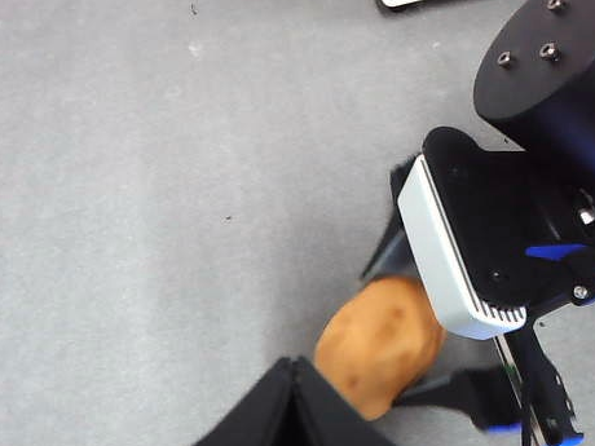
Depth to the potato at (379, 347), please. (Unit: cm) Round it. Around 28 centimeters
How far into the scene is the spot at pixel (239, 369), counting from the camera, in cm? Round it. Around 39 centimeters
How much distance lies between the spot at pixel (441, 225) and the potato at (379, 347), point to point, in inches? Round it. Around 4 inches
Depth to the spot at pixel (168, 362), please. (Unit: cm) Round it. Around 40 centimeters
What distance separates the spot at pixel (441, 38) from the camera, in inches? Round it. Around 20 inches
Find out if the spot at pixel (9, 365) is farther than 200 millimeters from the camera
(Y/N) Y
